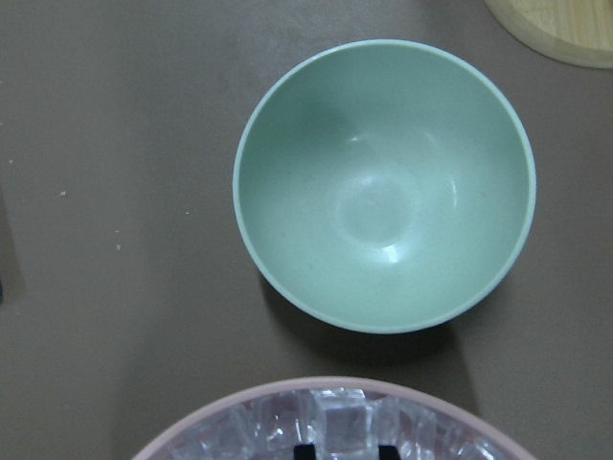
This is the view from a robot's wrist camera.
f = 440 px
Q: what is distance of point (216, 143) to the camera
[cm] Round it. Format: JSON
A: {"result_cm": 27}
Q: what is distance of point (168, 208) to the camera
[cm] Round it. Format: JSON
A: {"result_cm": 27}
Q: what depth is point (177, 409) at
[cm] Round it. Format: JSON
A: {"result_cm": 25}
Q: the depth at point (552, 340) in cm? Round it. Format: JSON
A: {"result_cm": 24}
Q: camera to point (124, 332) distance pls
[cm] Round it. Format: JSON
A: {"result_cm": 26}
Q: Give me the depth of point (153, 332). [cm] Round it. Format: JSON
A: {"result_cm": 26}
